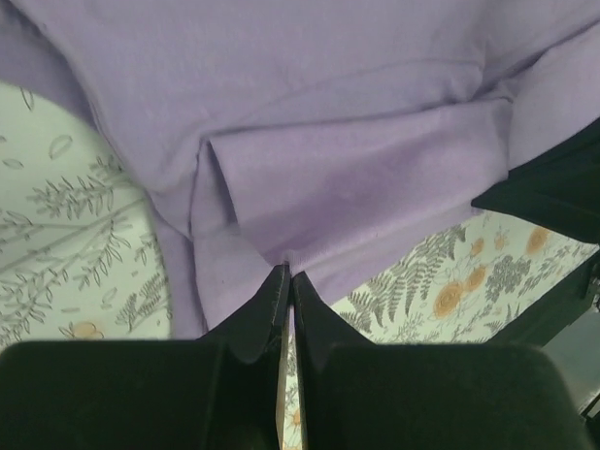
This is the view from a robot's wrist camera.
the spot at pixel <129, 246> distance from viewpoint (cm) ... 19
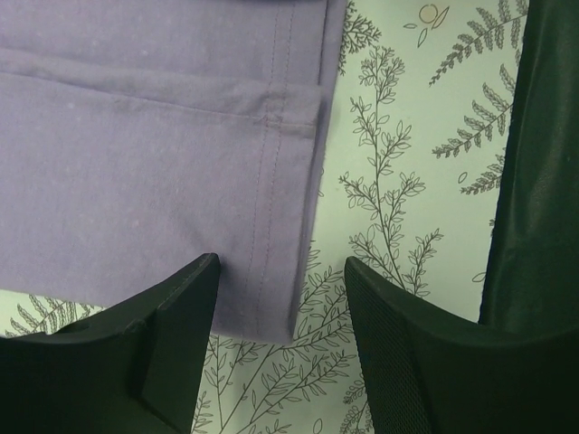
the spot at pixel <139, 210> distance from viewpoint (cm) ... 16
